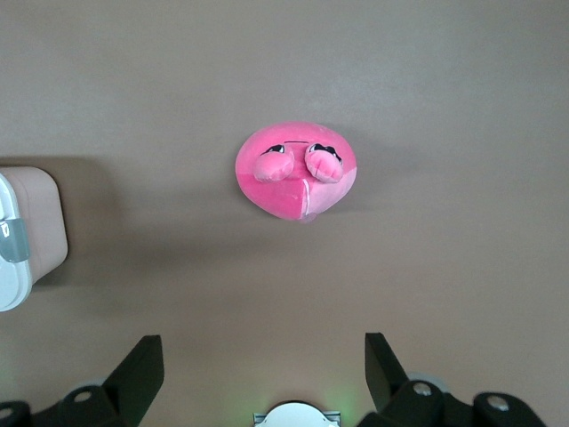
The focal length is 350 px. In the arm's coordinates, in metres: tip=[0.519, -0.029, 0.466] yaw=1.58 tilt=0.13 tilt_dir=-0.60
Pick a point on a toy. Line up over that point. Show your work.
Toy: pixel (295, 166)
Spot straight below the gripper: (293, 204)
Offset right in the image: about 0.004 m
Offset up in the image: about 0.056 m
Image right, in the arm's axes = (cos(yaw), sin(yaw)) = (cos(1.58), sin(1.58)) = (-0.009, 1.000)
Image up, in the arm's axes = (-sin(yaw), cos(yaw)) = (-1.000, -0.009)
Move = offset right * image right + offset up * image up = 0.004 * (-0.009, 1.000) + 0.056 * (-1.000, -0.009) = (-0.056, 0.003) m
Goal = tip + move = (0.519, -0.029) + (-0.056, 0.003) = (0.463, -0.026) m
Distance to move = sqrt((-0.056)^2 + 0.003^2) = 0.056 m
Lined up before moving (within 0.02 m)? 0.056 >= 0.02, so no
